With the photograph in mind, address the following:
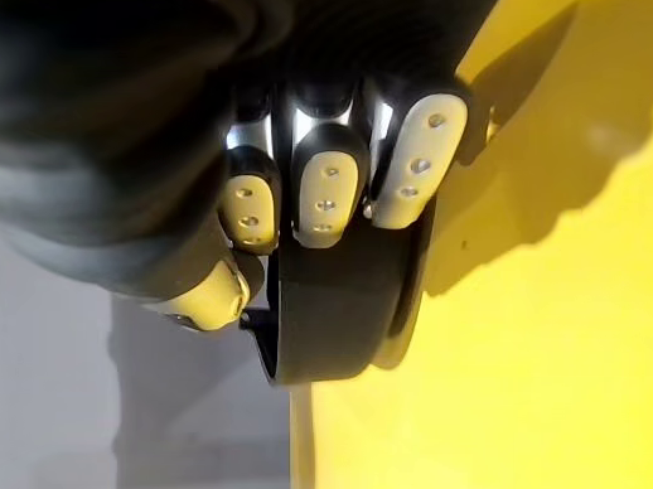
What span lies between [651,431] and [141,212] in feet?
0.387

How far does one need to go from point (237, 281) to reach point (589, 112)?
0.119 metres

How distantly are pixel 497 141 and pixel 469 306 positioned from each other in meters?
0.065

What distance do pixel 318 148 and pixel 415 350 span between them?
0.135 m

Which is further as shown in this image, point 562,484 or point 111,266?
point 562,484

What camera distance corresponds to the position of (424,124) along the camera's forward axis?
84mm

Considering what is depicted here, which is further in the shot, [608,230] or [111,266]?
[608,230]

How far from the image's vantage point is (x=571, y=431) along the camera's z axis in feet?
0.391

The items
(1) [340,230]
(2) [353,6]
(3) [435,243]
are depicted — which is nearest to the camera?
(2) [353,6]

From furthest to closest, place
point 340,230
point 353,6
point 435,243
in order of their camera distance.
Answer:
1. point 435,243
2. point 340,230
3. point 353,6

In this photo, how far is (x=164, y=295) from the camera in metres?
0.093

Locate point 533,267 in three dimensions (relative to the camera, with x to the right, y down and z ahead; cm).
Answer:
(7.2, 0.8, 14.3)

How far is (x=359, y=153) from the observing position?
3.43 inches

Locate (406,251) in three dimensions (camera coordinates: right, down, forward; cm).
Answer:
(2.6, 0.2, 12.8)

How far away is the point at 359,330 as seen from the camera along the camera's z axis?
0.144 m

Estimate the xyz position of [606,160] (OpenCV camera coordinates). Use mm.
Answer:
(80, -24, 121)

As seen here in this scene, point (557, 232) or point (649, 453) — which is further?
point (557, 232)

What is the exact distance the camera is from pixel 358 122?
0.085 metres

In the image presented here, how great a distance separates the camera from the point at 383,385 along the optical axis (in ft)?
0.731

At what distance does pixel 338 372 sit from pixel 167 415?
66.0 cm

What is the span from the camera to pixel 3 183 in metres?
0.051

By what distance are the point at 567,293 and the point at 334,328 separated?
0.248ft

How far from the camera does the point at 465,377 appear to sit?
0.166 meters
